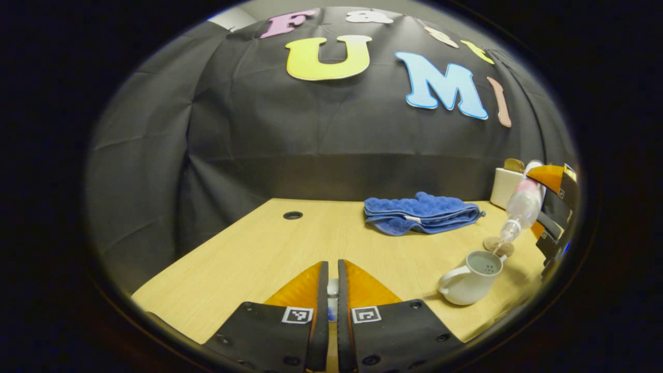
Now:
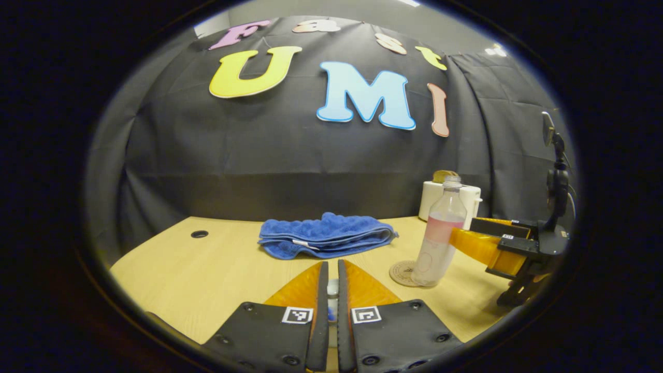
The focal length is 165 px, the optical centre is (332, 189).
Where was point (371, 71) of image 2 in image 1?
[440, 63]
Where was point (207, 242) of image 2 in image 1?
[305, 223]
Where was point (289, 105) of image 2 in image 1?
[377, 91]
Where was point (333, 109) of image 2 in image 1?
[420, 96]
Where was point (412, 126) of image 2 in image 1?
[485, 116]
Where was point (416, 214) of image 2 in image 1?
[488, 199]
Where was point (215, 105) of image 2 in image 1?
[300, 87]
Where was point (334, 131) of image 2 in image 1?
[423, 116]
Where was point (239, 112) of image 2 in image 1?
[328, 95]
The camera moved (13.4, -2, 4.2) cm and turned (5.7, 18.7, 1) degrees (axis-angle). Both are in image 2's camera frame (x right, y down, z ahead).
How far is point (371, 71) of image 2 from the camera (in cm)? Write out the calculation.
Match in image 1: (440, 63)
Lens distortion: too large to triangulate
Depth by eye: about 48.5 cm
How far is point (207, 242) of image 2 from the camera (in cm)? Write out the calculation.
Match in image 1: (305, 223)
Lens distortion: too large to triangulate
Depth by eye: about 32.1 cm
